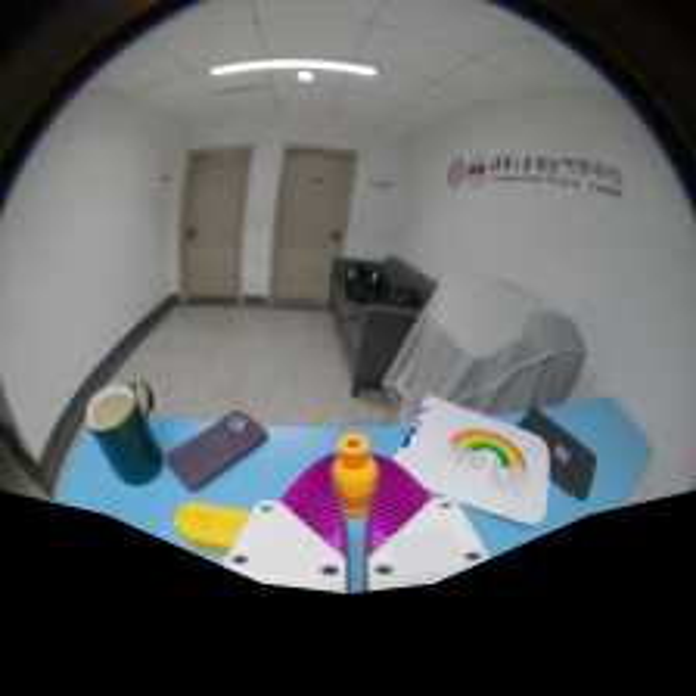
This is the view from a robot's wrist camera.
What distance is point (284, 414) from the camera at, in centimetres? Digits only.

163.1

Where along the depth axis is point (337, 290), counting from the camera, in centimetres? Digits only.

277.7

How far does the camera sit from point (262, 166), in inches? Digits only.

102.7

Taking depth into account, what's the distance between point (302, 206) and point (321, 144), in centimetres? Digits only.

86.9

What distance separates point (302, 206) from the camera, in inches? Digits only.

118.9

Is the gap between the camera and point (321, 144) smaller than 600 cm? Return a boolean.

true

